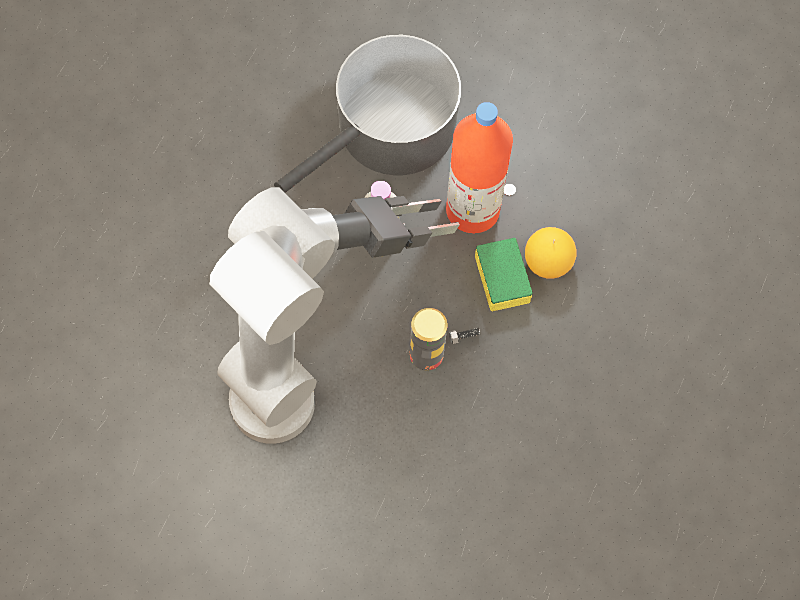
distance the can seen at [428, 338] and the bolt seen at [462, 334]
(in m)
~0.14 metres.
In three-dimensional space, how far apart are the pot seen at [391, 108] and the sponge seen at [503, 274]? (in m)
~0.36 metres.
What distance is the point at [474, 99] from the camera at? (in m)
~2.31 metres.
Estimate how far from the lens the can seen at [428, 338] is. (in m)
~2.00 metres.
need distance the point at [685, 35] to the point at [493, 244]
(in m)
~0.54 metres.
